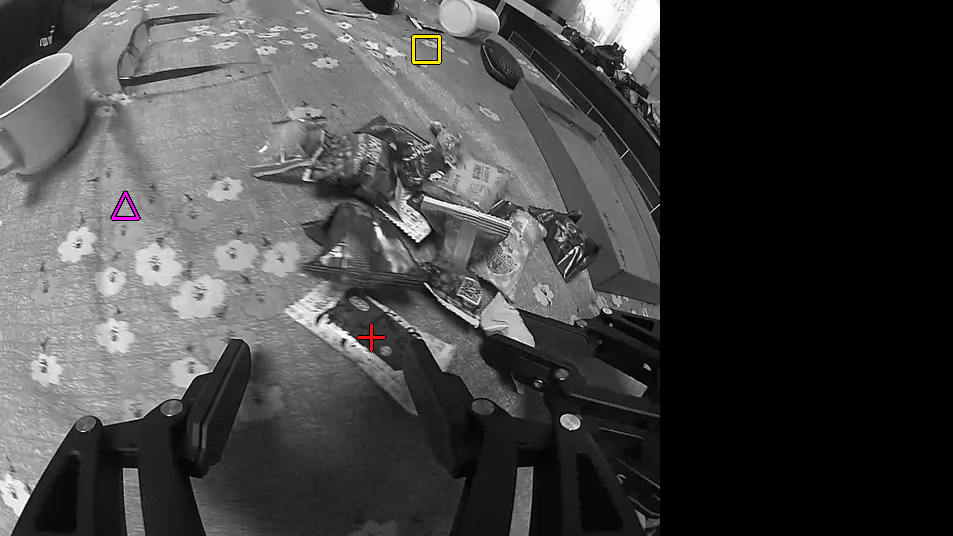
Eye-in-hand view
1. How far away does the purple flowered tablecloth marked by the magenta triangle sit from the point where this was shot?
Depth: 6.0 inches.
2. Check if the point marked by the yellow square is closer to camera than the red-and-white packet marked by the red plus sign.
No
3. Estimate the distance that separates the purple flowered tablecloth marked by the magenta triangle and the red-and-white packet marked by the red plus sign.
I get 6.0 inches.
